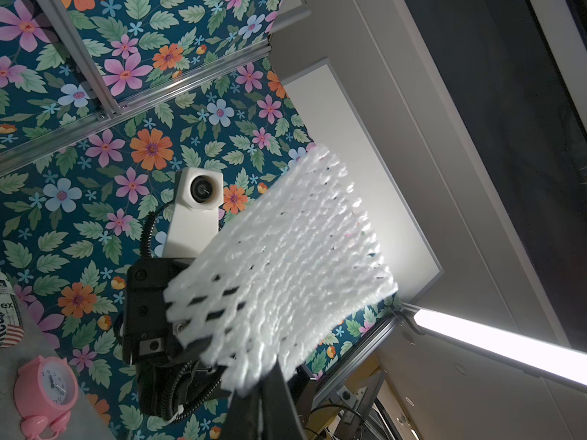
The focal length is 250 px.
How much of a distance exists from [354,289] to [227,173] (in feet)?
2.36

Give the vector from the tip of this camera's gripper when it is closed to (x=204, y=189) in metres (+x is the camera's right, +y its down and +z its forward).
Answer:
(-0.065, -0.076, 0.109)

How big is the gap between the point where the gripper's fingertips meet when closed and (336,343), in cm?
89.0

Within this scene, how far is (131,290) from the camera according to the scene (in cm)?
16.1

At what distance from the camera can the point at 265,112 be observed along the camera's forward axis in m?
0.82

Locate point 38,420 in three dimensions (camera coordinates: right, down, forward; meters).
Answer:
(-0.457, 0.338, 0.385)

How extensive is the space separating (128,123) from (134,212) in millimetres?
241

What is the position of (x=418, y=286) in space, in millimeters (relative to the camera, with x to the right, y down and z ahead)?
(498, 254, 1067)

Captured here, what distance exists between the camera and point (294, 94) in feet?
2.98

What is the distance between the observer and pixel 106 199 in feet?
2.06

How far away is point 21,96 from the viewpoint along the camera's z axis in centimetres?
43.5

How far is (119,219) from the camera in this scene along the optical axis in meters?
0.64

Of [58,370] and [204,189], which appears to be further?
[58,370]

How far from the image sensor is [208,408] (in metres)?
0.72

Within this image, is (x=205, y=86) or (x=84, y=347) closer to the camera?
(x=84, y=347)

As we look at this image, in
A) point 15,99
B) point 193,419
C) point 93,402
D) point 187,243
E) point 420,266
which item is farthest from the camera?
point 420,266

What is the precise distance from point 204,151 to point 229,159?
0.08 meters

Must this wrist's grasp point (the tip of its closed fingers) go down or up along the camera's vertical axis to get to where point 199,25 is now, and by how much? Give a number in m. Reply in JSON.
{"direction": "up", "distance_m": 0.489}

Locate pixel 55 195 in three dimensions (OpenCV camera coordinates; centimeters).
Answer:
(-63.2, -6.1, 58.3)

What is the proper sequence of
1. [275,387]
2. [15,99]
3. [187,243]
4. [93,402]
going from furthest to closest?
[93,402], [15,99], [187,243], [275,387]

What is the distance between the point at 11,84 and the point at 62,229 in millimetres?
333

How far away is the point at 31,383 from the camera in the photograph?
395 millimetres

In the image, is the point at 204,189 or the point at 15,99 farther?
the point at 15,99

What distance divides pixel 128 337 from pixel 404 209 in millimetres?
1077

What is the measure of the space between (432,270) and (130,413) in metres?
1.18

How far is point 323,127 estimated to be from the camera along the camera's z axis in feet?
3.10

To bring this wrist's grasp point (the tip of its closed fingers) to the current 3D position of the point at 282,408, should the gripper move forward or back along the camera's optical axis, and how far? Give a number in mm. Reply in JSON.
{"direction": "back", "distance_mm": 26}
